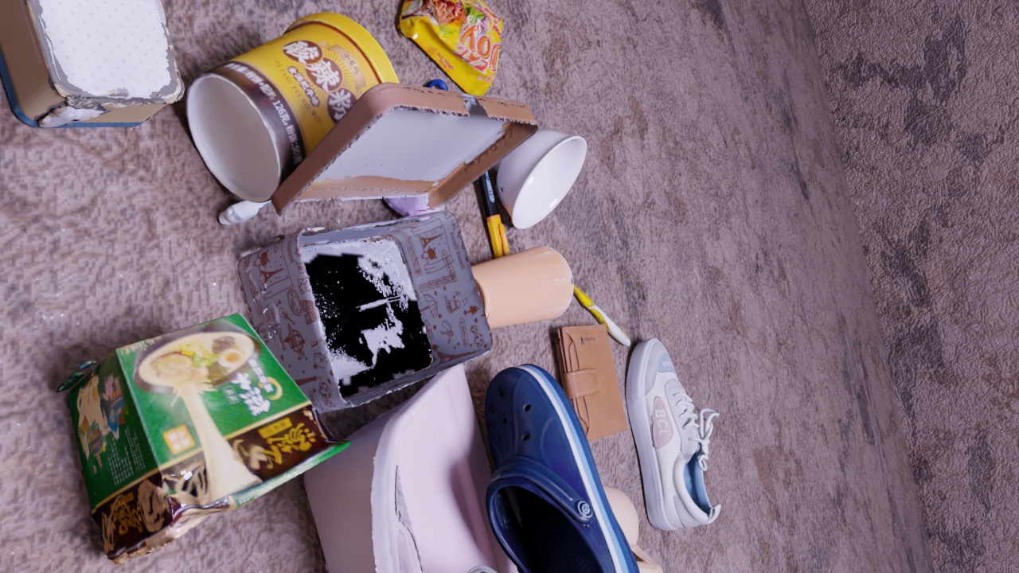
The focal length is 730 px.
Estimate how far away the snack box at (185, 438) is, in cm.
42.7
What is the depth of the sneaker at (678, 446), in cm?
92.0
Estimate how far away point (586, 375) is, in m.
0.827
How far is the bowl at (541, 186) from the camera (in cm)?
79.1
